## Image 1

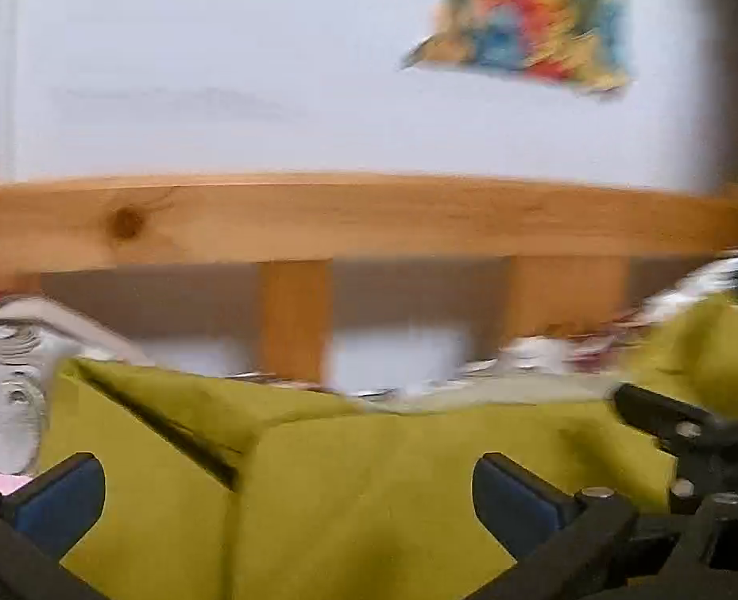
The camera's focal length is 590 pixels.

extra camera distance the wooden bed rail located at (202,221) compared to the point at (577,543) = 29.6 cm.
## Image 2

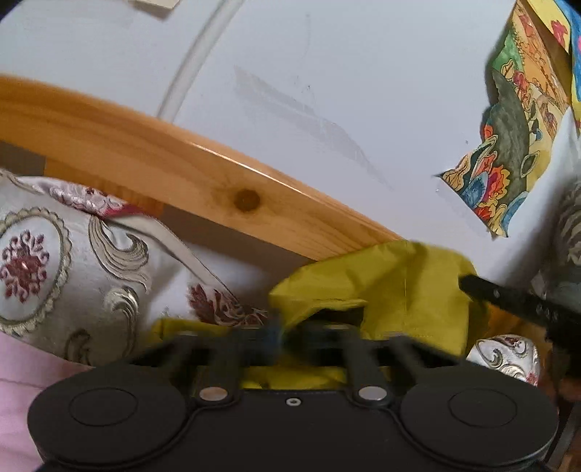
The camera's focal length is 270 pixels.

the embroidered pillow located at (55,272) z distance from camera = 13.4 cm.
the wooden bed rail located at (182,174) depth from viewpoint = 19.9 cm.
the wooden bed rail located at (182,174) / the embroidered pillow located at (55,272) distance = 12.3 cm.
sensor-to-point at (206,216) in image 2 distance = 21.9 cm.
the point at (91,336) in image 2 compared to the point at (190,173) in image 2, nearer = The point at (91,336) in image 2.
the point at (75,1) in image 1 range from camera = 36.7 cm.
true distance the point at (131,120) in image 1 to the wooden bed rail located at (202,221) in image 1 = 10.9 cm.
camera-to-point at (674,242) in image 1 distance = 50.8 cm.
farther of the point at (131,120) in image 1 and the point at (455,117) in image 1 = The point at (455,117) in image 1.
